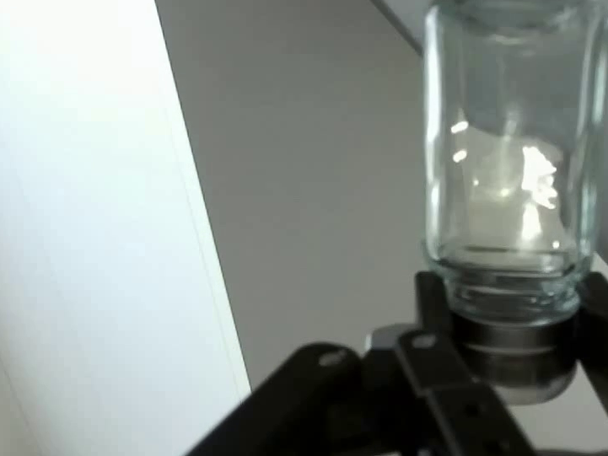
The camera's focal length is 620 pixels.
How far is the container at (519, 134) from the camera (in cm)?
14.9
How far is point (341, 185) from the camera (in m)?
0.544
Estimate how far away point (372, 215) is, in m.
0.586
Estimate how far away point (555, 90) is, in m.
0.140
